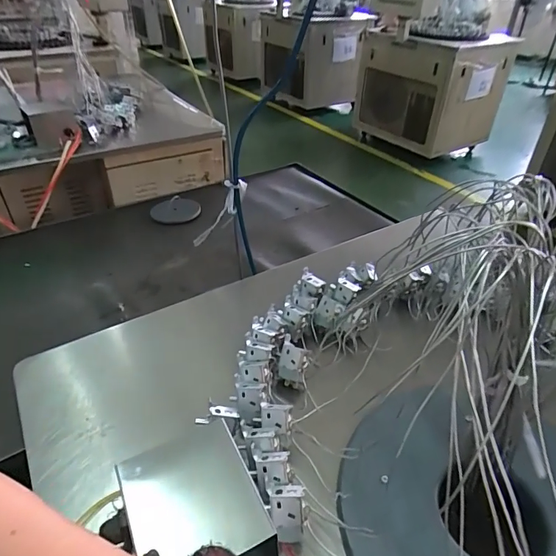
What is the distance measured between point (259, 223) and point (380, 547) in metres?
0.95

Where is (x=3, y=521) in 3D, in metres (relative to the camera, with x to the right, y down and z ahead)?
(-0.179, 0.159, 0.271)

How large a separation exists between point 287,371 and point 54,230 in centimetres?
91.1

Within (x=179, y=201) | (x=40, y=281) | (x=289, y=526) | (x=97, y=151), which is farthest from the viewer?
(x=179, y=201)

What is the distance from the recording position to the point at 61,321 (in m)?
1.02

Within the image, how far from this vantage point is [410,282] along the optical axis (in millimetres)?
694

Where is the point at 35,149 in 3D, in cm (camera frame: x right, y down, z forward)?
(-66.6, -35.3, 114.1)

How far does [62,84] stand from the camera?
4.872ft

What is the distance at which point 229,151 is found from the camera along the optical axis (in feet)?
4.95

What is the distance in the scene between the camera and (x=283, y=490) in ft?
1.35

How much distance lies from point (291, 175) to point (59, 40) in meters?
1.47

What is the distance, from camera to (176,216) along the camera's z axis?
126.0 cm

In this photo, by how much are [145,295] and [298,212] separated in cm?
58.4

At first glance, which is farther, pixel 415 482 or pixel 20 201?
pixel 20 201

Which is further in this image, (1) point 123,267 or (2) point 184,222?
(2) point 184,222

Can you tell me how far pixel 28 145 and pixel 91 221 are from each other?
256mm

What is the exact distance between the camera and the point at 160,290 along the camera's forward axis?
0.98 m

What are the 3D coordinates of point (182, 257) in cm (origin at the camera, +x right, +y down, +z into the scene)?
(-25.4, -5.4, 110.5)

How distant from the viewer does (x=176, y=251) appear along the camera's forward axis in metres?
1.11

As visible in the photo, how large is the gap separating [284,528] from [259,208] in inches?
39.43

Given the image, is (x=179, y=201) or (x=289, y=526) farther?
(x=179, y=201)

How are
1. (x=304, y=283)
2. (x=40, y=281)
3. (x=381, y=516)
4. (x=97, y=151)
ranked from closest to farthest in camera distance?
1. (x=381, y=516)
2. (x=304, y=283)
3. (x=40, y=281)
4. (x=97, y=151)

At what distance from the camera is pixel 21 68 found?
187.4cm
